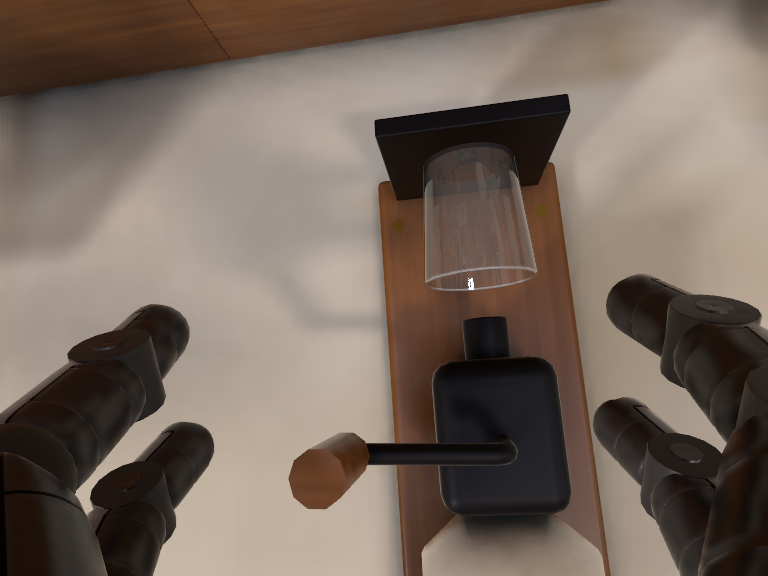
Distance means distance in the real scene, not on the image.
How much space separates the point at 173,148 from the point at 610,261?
0.390 m

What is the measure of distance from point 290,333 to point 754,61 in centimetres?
42.9

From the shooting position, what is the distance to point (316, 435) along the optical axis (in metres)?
0.378

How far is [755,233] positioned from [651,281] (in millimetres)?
322

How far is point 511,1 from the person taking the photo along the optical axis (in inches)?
15.55

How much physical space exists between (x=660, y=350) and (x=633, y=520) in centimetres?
29.6

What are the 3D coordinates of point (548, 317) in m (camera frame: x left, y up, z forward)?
(-0.120, -0.022, 0.351)

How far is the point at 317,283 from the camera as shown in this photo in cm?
40.0

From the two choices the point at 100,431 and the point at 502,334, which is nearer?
the point at 100,431

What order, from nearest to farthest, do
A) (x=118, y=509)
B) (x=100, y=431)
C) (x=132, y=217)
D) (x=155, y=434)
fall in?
1. (x=100, y=431)
2. (x=118, y=509)
3. (x=155, y=434)
4. (x=132, y=217)

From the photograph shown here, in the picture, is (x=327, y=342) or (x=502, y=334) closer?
(x=502, y=334)

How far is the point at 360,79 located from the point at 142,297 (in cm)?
27.2

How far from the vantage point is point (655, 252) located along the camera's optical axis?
0.365 metres

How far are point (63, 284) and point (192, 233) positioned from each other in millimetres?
129

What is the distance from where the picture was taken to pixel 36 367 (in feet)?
1.391

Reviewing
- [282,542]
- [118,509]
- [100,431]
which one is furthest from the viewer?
[282,542]

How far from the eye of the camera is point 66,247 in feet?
1.444

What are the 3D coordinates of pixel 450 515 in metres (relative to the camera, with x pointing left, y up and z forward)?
(-0.047, -0.160, 0.338)

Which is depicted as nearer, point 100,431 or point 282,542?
point 100,431

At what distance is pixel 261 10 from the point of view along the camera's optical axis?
38.7 cm

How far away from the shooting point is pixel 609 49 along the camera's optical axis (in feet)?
1.304

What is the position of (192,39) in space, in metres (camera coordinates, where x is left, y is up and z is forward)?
(0.165, 0.215, 0.414)

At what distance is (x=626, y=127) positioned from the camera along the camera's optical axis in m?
0.384
